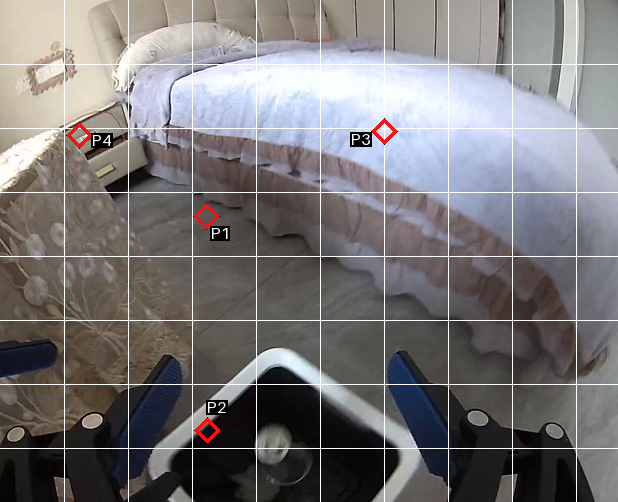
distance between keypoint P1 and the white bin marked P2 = 34.7 in.
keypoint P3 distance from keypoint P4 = 50.2 in.
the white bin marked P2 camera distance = 10.1 in.
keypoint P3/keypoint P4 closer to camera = Keypoint P3.
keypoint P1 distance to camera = 40.9 in.
